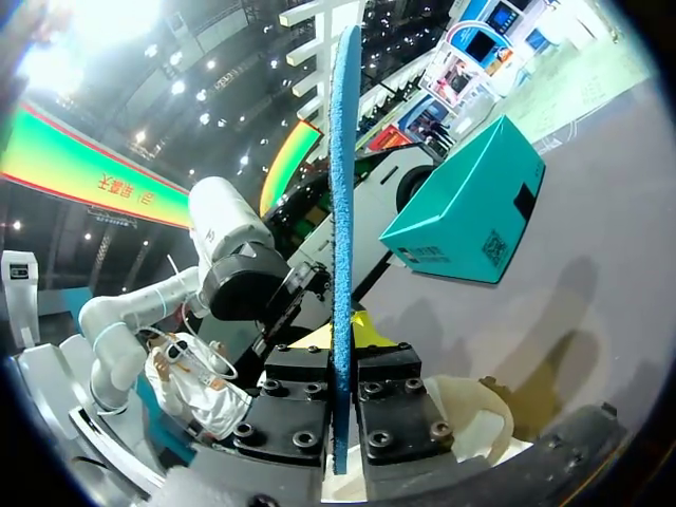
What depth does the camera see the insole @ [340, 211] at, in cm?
7.9 cm.
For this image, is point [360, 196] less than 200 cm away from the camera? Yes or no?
No.
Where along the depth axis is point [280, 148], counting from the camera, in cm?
698.4 cm.
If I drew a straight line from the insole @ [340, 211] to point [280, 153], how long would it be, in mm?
7631 mm.
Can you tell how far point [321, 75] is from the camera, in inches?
231.4 in.
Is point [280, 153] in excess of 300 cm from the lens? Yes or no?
Yes.
